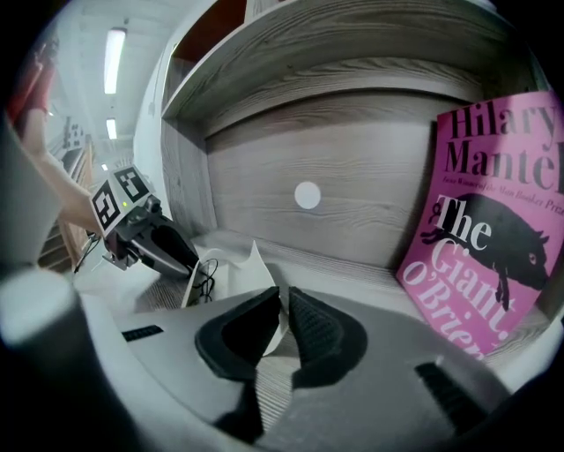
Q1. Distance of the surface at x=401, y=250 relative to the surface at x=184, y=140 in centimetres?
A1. 54.4cm

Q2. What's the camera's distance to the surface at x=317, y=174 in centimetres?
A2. 21.8cm

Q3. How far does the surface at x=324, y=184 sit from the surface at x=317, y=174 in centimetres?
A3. 2.2cm

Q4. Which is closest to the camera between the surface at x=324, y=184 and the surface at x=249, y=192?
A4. The surface at x=324, y=184

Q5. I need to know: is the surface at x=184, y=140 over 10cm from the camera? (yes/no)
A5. Yes

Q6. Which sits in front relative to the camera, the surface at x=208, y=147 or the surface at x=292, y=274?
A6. The surface at x=292, y=274

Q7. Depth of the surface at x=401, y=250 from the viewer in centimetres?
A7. 17.6cm

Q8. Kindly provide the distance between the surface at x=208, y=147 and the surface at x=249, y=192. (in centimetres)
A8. 21.0cm

